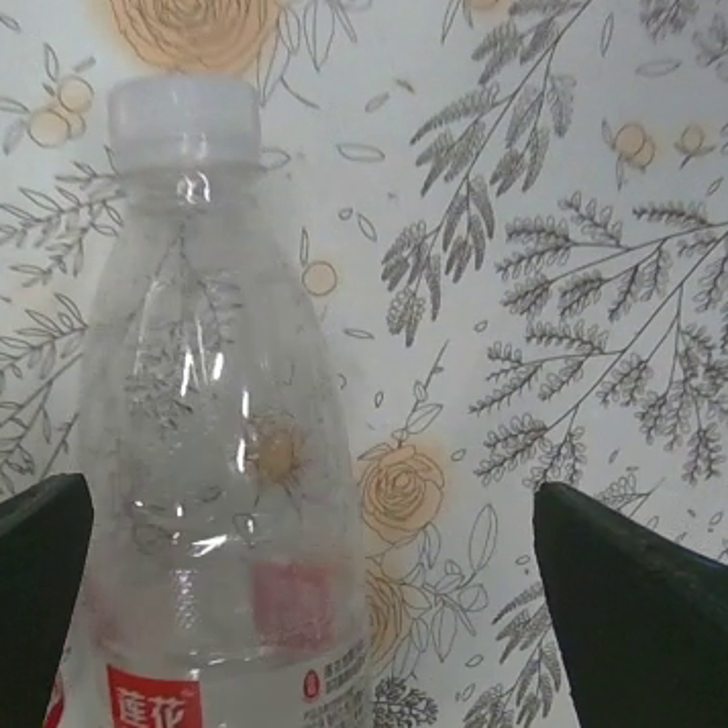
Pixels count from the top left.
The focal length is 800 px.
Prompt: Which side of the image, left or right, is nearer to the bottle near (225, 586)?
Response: left

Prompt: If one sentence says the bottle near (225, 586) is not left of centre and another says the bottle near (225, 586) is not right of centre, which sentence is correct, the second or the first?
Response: the second

